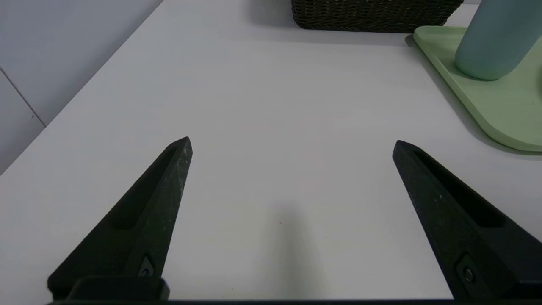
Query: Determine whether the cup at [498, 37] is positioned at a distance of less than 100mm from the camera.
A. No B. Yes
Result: A.
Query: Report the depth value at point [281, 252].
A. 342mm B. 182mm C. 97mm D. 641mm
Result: B.
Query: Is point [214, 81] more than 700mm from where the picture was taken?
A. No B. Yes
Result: A.
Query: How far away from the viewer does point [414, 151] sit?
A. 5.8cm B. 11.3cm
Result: B.
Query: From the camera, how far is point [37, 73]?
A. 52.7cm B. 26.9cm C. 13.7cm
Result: B.
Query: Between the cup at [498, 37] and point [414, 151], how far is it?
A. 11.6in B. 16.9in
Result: A.
